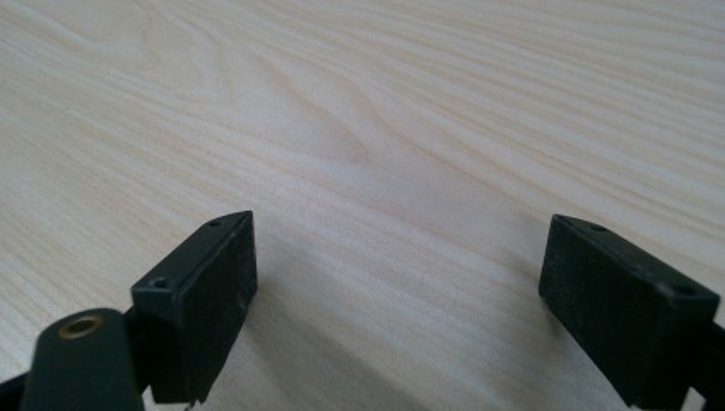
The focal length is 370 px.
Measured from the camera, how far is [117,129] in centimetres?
13.0

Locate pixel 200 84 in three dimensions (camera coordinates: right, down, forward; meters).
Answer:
(-0.061, -0.046, 0.141)

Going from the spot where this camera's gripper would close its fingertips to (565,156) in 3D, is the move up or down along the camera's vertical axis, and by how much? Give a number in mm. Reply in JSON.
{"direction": "up", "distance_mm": 23}

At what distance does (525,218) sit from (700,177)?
62 millimetres

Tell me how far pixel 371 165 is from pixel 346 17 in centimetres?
7.8

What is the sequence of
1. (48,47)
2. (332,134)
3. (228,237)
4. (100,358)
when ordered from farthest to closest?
(48,47) > (332,134) > (228,237) > (100,358)

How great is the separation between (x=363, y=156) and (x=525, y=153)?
0.180ft

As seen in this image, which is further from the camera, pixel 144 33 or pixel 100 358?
pixel 144 33

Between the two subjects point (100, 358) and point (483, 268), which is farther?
point (483, 268)

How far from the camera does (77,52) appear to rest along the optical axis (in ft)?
0.490

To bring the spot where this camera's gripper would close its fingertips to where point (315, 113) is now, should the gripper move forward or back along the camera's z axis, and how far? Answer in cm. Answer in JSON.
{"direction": "forward", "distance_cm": 2.2}

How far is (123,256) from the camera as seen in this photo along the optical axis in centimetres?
10.7

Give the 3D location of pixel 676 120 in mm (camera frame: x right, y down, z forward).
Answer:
(112, -30, 132)

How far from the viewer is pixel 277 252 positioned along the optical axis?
0.108 metres

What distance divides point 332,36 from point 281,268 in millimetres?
101

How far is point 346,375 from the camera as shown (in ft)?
0.302

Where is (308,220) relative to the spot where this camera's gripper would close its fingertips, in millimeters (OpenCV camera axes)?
(-25, -2, 1)

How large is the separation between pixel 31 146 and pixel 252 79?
0.255ft

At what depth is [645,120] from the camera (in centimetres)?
13.2

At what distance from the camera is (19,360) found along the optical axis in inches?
3.53

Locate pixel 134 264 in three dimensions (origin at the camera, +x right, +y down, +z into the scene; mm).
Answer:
(-65, 17, 106)

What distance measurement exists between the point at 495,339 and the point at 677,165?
0.089 metres

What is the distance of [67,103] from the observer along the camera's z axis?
5.34 inches

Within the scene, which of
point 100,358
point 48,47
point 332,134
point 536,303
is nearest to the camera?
point 100,358

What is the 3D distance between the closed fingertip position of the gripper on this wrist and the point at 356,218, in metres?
0.011

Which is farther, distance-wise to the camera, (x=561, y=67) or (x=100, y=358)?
(x=561, y=67)

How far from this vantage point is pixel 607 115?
0.438 feet
